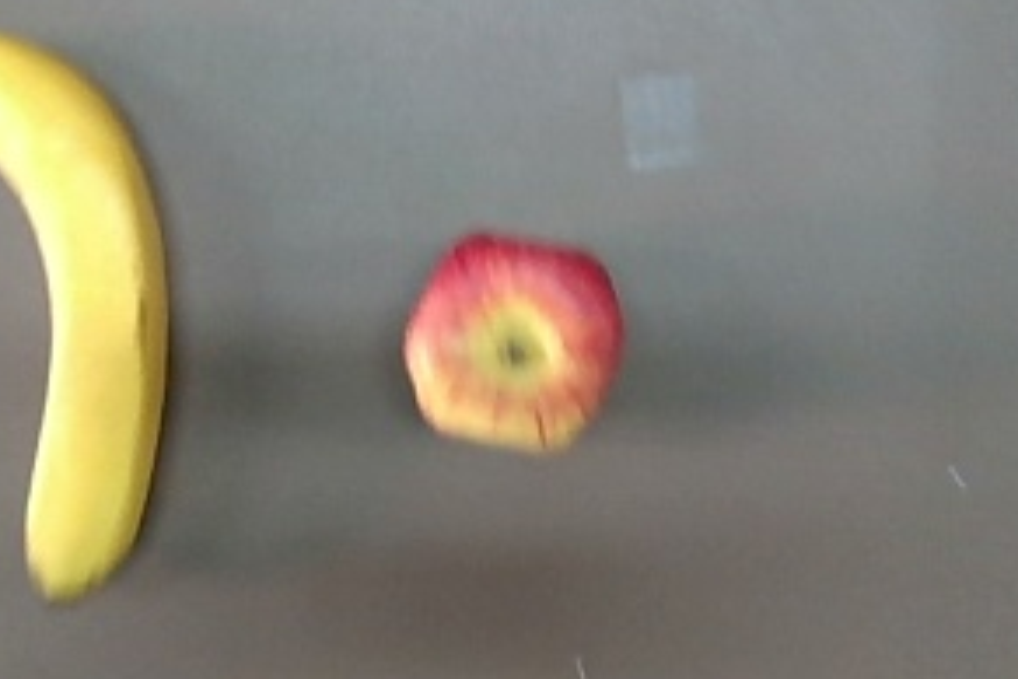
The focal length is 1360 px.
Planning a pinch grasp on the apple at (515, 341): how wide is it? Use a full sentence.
The span of the apple at (515, 341) from edge to edge is 0.066 m.
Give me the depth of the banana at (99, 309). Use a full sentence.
The banana at (99, 309) appears at a camera distance of 0.421 m.
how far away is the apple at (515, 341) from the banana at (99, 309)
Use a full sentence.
In the real scene, the banana at (99, 309) and the apple at (515, 341) are separated by 0.131 m, point to point.
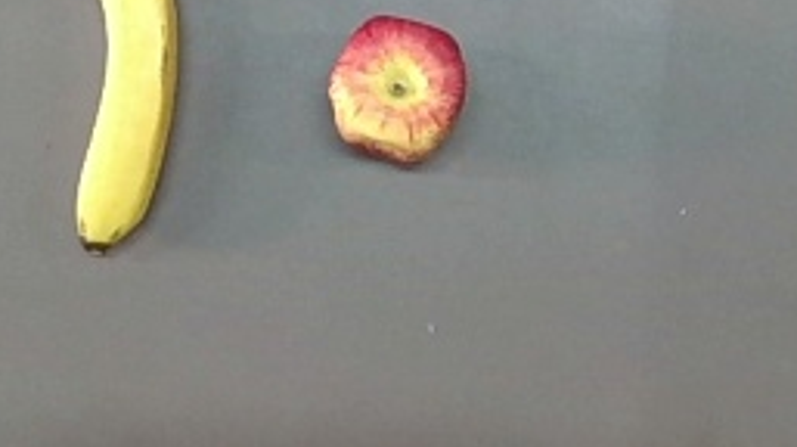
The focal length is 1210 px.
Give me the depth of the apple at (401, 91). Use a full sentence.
The apple at (401, 91) appears at a camera distance of 0.573 m.
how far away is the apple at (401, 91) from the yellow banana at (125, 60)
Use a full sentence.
In the real scene, the yellow banana at (125, 60) and the apple at (401, 91) are separated by 0.138 m, point to point.
